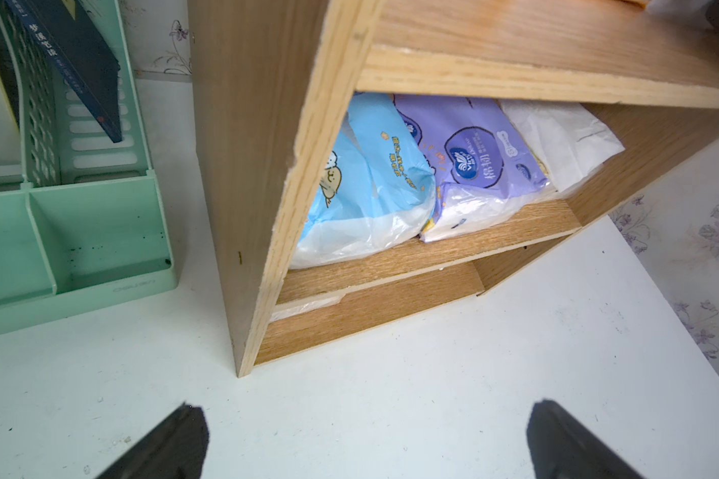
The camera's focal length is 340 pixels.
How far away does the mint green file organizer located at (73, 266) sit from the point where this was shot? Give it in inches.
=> 12.3 in
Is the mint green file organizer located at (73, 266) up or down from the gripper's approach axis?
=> down
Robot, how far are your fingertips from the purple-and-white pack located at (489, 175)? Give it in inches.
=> 7.1 in
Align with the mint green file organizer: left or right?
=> left
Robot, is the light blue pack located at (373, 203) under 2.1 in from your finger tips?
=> no
